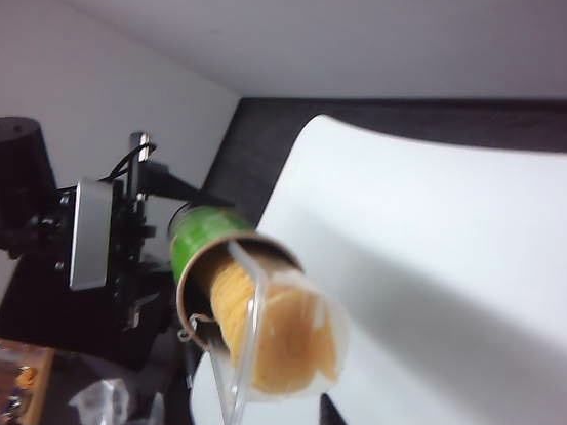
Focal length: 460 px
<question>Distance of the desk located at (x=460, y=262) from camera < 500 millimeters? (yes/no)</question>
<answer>Yes</answer>
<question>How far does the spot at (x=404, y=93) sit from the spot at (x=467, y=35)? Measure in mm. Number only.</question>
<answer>646</answer>
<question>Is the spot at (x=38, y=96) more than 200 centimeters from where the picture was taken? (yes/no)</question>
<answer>Yes</answer>
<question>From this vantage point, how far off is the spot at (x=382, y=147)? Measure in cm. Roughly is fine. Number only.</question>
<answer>49</answer>
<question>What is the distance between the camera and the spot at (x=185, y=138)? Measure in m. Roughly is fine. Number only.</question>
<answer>3.43</answer>
